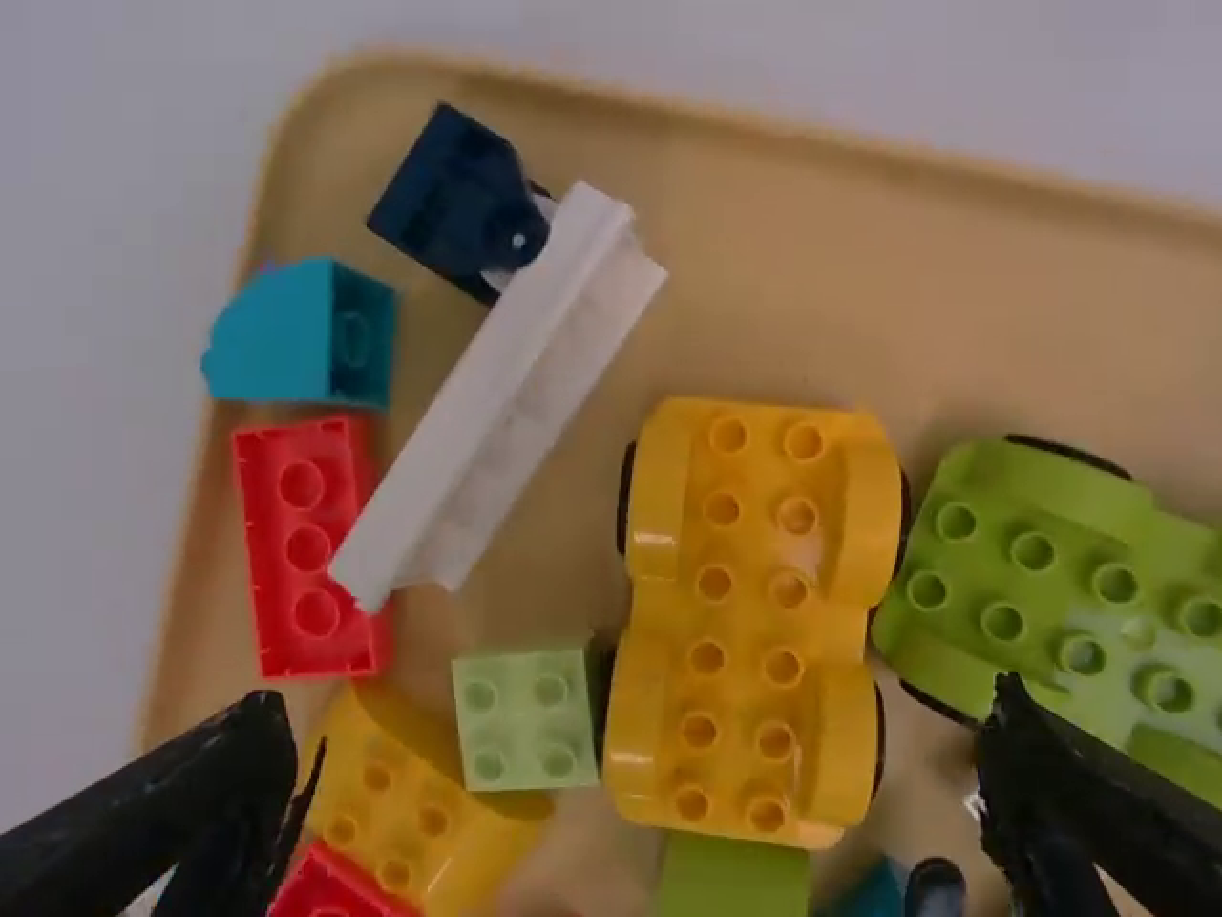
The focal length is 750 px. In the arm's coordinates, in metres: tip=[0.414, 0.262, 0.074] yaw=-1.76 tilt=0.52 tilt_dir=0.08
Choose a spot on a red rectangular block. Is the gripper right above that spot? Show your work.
Red rectangular block: at (310, 545)
Going straight down, the gripper lands at: (678, 635)
Error right in the image ≈ -0.094 m
Error up in the image ≈ 0.020 m
Image right, in the arm's axes = (cos(yaw), sin(yaw)) = (cos(-1.76), sin(-1.76)) = (-0.188, -0.982)
Image up, in the arm's axes = (-sin(yaw), cos(yaw)) = (0.982, -0.188)
Move = error right · image right + error up · image up = -0.094 · (-0.188, -0.982) + 0.020 · (0.982, -0.188) = (0.037, 0.089) m
Target = tip + move = (0.414, 0.262) + (0.037, 0.089) = (0.451, 0.351) m
Distance to move = √(0.037² + 0.089²) = 0.096 m
Lined up (within 0.02 m)? 0.096 ≥ 0.02, so no
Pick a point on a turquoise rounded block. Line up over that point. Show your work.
Turquoise rounded block: at (302, 335)
Going straight down, the gripper lands at: (678, 635)
Error right in the image ≈ -0.085 m
Error up in the image ≈ 0.068 m
Image right, in the arm's axes = (cos(yaw), sin(yaw)) = (cos(-1.76), sin(-1.76)) = (-0.188, -0.982)
Image up, in the arm's axes = (-sin(yaw), cos(yaw)) = (0.982, -0.188)
Move = error right · image right + error up · image up = -0.085 · (-0.188, -0.982) + 0.068 · (0.982, -0.188) = (0.083, 0.071) m
Target = tip + move = (0.414, 0.262) + (0.083, 0.071) = (0.497, 0.333) m
Distance to move = √(0.083² + 0.071²) = 0.109 m
Lined up already (within 0.02 m)? 0.109 ≥ 0.02, so no
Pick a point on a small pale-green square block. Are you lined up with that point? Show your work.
Small pale-green square block: at (526, 721)
Going straight down, the gripper lands at: (678, 635)
Error right in the image ≈ -0.036 m
Error up in the image ≈ -0.021 m
Image right, in the arm's axes = (cos(yaw), sin(yaw)) = (cos(-1.76), sin(-1.76)) = (-0.188, -0.982)
Image up, in the arm's axes = (-sin(yaw), cos(yaw)) = (0.982, -0.188)
Move = error right · image right + error up · image up = -0.036 · (-0.188, -0.982) + (-0.021) · (0.982, -0.188) = (-0.014, 0.039) m
Target = tip + move = (0.414, 0.262) + (-0.014, 0.039) = (0.400, 0.301) m
Distance to move = √((-0.014)² + 0.039²) = 0.041 m
Lined up (within 0.02 m)? 0.041 ≥ 0.02, so no
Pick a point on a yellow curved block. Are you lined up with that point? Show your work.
Yellow curved block: at (405, 812)
Going straight down, the gripper lands at: (678, 635)
Error right in the image ≈ -0.065 m
Error up in the image ≈ -0.044 m
Image right, in the arm's axes = (cos(yaw), sin(yaw)) = (cos(-1.76), sin(-1.76)) = (-0.188, -0.982)
Image up, in the arm's axes = (-sin(yaw), cos(yaw)) = (0.982, -0.188)
Move = error right · image right + error up · image up = -0.065 · (-0.188, -0.982) + (-0.044) · (0.982, -0.188) = (-0.031, 0.072) m
Target = tip + move = (0.414, 0.262) + (-0.031, 0.072) = (0.383, 0.334) m
Distance to move = √((-0.031)² + 0.072²) = 0.078 m
Lined up (within 0.02 m)? 0.078 ≥ 0.02, so no
